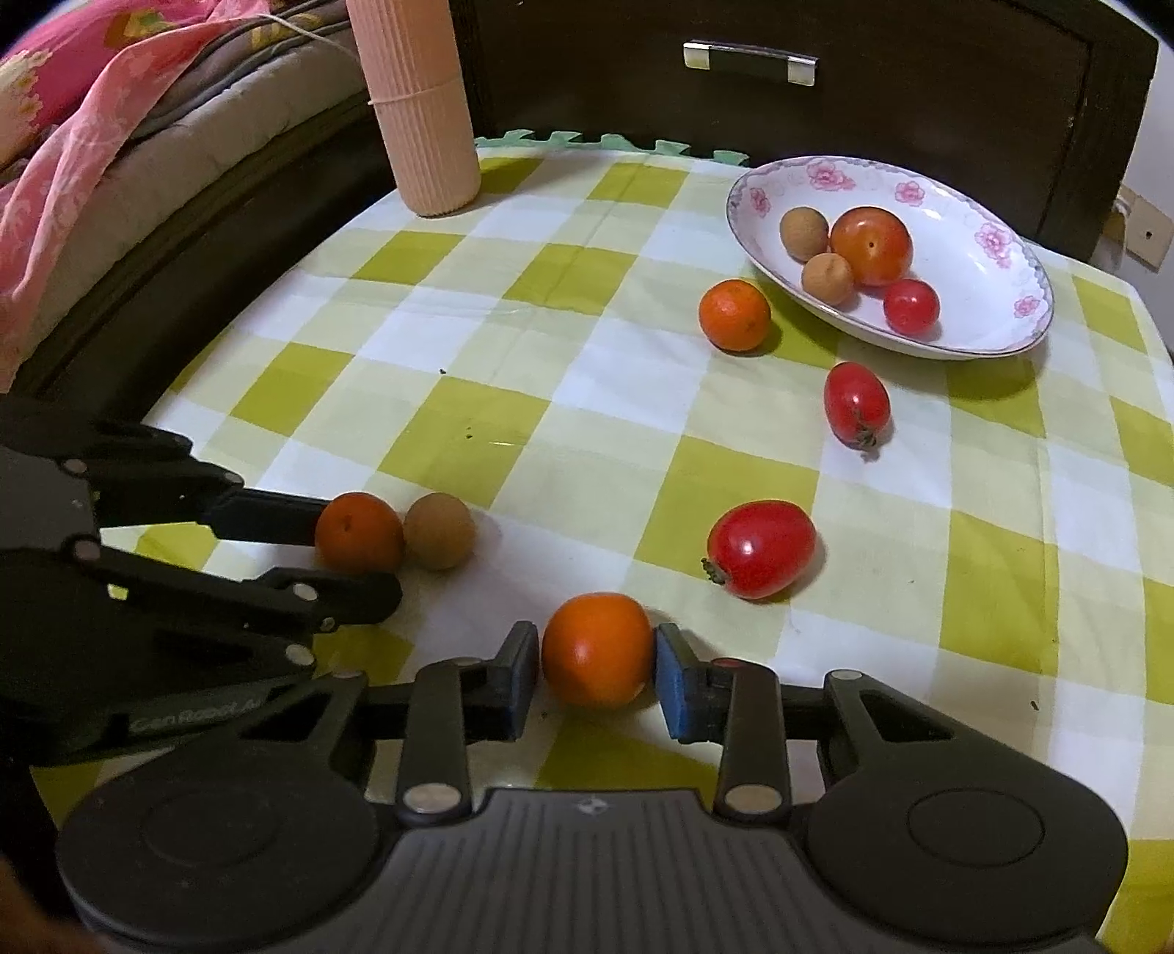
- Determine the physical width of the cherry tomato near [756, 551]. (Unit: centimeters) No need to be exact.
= 3
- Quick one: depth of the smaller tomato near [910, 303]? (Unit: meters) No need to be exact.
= 0.20
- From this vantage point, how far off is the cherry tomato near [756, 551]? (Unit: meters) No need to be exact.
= 0.16
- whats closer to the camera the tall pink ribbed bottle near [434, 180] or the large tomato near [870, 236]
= large tomato
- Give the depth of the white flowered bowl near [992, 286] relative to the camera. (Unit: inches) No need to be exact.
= 9
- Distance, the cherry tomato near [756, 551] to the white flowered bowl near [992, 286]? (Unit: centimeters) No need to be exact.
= 23
